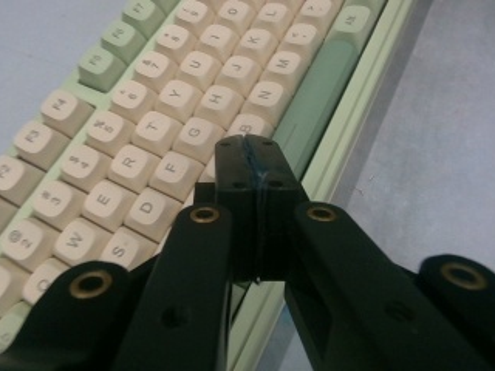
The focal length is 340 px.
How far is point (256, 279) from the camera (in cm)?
9.0
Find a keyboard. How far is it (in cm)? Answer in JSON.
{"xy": [200, 71], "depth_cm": 15.6}
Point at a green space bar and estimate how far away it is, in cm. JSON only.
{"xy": [311, 108], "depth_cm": 13.8}
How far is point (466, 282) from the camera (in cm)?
6.0
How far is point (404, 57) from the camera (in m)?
0.175
